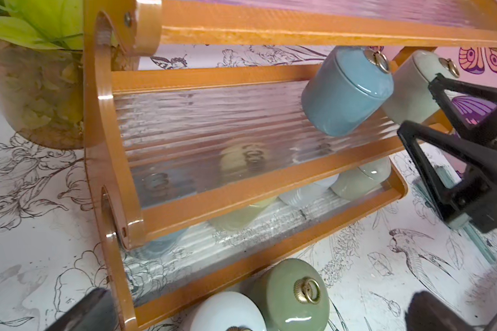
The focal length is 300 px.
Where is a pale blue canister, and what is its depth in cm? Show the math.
Pixel: (351, 85)
Opposite edges: (322, 63), (372, 113)
Apparent size = √((372 - 322)² + (113 - 63)²) = 71 px
Real size ≈ 7.1 cm
Depth = focal length · real size / apparent size = 300 · 7.1 / 71 = 30.0 cm
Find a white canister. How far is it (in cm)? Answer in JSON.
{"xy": [411, 104], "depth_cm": 40.0}
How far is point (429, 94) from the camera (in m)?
0.38
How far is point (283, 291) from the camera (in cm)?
30.9
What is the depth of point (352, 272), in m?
0.45
